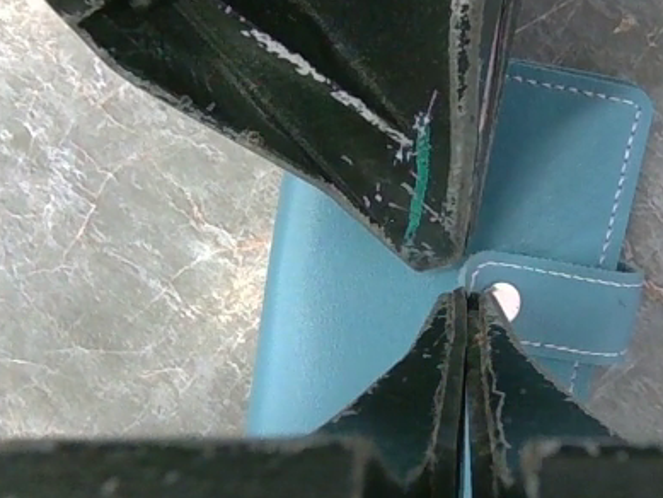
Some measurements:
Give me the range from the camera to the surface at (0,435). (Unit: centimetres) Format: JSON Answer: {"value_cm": 19.6}
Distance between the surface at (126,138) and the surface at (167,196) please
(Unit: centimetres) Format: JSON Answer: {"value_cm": 1.6}
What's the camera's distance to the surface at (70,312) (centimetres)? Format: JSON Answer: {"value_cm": 18.7}
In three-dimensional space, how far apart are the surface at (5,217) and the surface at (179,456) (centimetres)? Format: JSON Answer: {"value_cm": 16.4}
